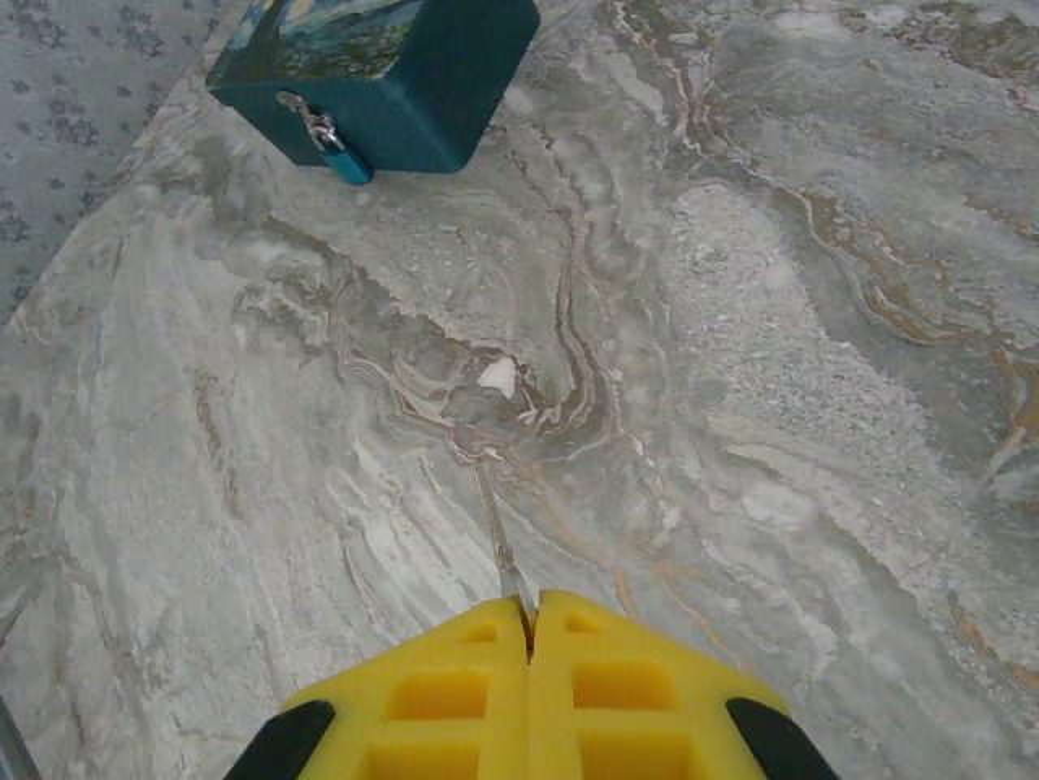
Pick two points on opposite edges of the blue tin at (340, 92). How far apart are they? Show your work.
Physical span ≈ 18.4 cm
Endpoints: (210, 92), (504, 92)
Span in the image = 504 − 210 = 294 px
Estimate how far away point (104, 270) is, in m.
0.52
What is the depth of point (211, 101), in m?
0.55
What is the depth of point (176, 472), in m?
0.38
